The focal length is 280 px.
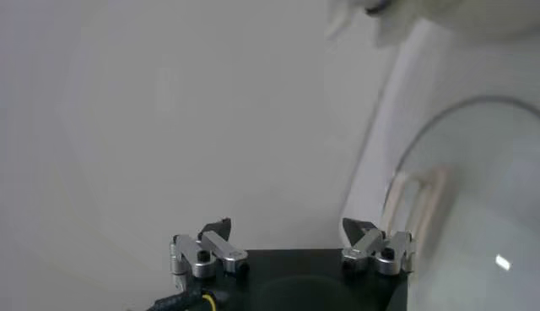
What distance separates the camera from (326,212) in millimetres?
689

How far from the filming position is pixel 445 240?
0.314 meters

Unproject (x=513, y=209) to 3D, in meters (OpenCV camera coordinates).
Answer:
(0.217, 0.046, 0.247)

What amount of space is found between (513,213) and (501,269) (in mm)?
51

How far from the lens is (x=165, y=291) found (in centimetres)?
75.1

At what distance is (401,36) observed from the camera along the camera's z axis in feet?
0.863

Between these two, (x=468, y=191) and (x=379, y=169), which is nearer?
(x=468, y=191)

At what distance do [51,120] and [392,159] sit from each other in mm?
756

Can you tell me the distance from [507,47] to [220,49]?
49.3 centimetres

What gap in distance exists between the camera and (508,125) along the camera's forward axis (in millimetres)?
273

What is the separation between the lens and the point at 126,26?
0.600 meters

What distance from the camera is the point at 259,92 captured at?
62.5 cm

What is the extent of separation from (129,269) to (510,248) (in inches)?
31.50

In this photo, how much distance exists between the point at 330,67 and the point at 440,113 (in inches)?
11.15

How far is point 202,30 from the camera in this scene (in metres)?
0.596

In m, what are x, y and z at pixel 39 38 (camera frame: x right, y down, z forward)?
(-0.517, -0.264, 0.608)

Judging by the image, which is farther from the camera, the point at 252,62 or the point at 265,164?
the point at 265,164

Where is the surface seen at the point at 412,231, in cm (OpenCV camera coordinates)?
(16.0, 8.3, 31.6)

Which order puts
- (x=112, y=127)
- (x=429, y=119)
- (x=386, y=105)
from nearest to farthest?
1. (x=429, y=119)
2. (x=386, y=105)
3. (x=112, y=127)

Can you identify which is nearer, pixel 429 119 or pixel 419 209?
pixel 419 209

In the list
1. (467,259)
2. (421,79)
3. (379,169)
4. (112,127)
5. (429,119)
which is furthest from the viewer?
(112,127)

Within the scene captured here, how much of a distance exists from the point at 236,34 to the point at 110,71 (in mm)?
297

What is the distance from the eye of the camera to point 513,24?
0.259 m
